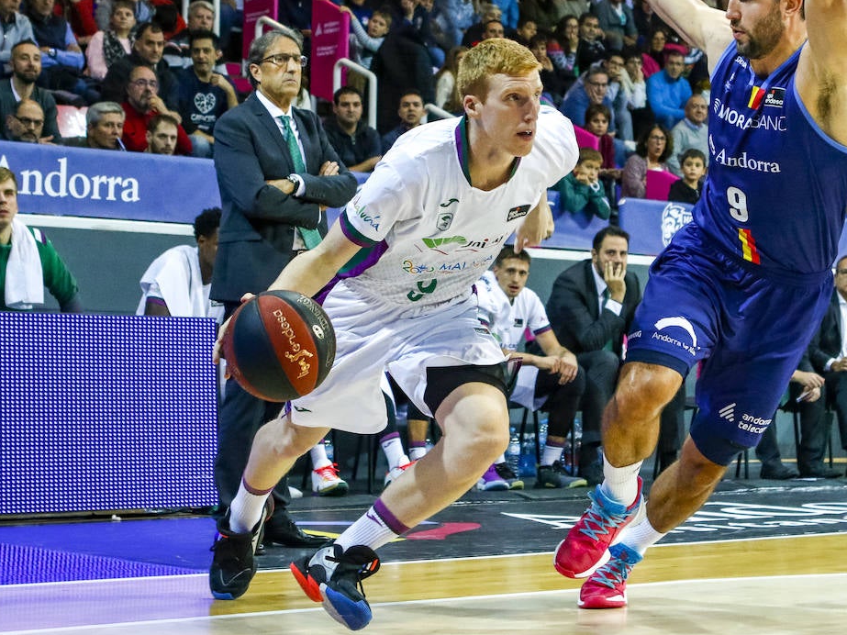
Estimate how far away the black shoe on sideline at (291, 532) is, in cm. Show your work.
Edges: (262, 533), (330, 538)
Real size ≈ 26.7 cm
Size in pixels = √((330 − 262)² + (538 − 533)²) = 68 px
Focal length ≈ 1400 px
Distance from the camera = focal length × real size ÷ size in pixels = 1400 × 26.7 ÷ 68 = 549.7 cm
